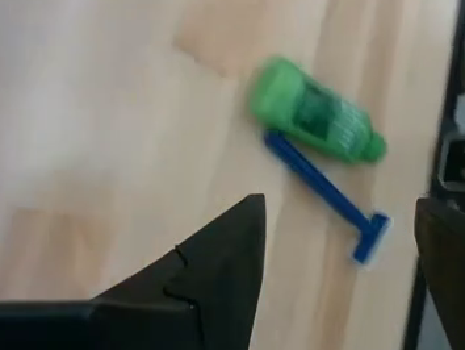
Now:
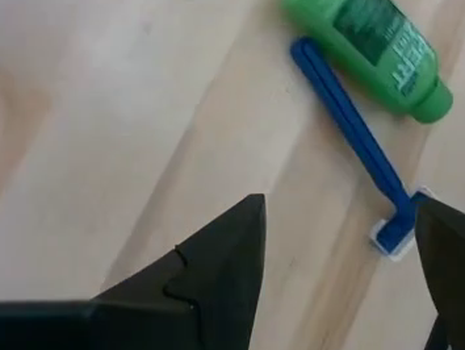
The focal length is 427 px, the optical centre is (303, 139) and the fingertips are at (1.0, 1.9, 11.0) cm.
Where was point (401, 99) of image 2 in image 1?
[349, 156]
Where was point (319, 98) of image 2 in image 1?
[290, 168]
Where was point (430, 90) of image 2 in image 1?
[368, 141]
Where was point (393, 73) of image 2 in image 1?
[339, 141]
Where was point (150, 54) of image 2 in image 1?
[168, 173]
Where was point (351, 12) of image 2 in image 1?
[302, 111]
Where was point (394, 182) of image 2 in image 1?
[355, 213]
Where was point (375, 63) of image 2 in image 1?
[325, 139]
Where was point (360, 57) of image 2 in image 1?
[314, 138]
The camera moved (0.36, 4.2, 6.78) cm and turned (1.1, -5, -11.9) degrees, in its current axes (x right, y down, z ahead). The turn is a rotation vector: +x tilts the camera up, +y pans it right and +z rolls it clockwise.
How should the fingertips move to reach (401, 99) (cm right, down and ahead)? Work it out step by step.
Same point in image 1: (349, 156)
Lens distortion: small
With the camera's turn undone = (349, 156) rotated by (-1.1, 5, 11.9) degrees = (382, 178)
Disparity in y = 178 - 99 = 79 px
Pixels from centre = 178 - 139 = 39 px
Depth = (focal length * move down - pixels from centre * move ahead) / disparity = (427 * 4.2 - 39 * 6.78) / 79 = (1793.4 - 264.42) / 79 = 1528.98 / 79 = 19.4 cm
Right of the camera = (x - centre x) * depth / focal length = (401 - 303) * 19.4 / 427 = 4.5 cm
Down from the camera = (y - centre y) * depth / focal length = (99 - 139) * 19.4 / 427 = -1.8 cm
From the fingertips = (right, down, depth) - fingertips = (4.5, -1.8, 19.4) - (1.0, 1.9, 11.0) = (3.5, -3.7, 8.4) cm
If I closed now, would that point be between the fingertips? no
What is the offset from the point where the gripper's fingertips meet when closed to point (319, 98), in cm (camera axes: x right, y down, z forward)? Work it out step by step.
Same point in image 1: (290, 168)
Lens distortion: small
With the camera's turn undone = (290, 168) rotated by (-1.1, 5, 11.9) degrees = (320, 177)
Disparity in y = 177 - 98 = 79 px
Pixels from centre = 177 - 139 = 38 px
Depth = (focal length * move down - pixels from centre * move ahead) / disparity = (427 * 4.2 - 38 * 6.78) / 79 = (1793.4 - 257.64) / 79 = 1535.76 / 79 = 19.4 cm
Right of the camera = (x - centre x) * depth / focal length = (319 - 303) * 19.4 / 427 = 0.7 cm
Down from the camera = (y - centre y) * depth / focal length = (98 - 139) * 19.4 / 427 = -1.9 cm
From the fingertips = (right, down, depth) - fingertips = (0.7, -1.9, 19.4) - (1.0, 1.9, 11.0) = (-0.3, -3.8, 8.4) cm
If I closed now, would that point be between the fingertips? no
